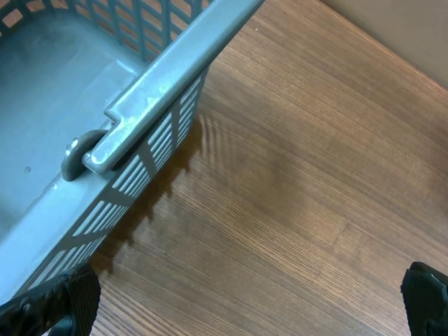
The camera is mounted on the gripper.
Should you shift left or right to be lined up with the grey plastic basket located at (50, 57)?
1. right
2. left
2. left

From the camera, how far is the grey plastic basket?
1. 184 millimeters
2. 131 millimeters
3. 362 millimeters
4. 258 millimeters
3. 362 millimeters

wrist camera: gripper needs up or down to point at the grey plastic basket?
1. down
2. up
2. up

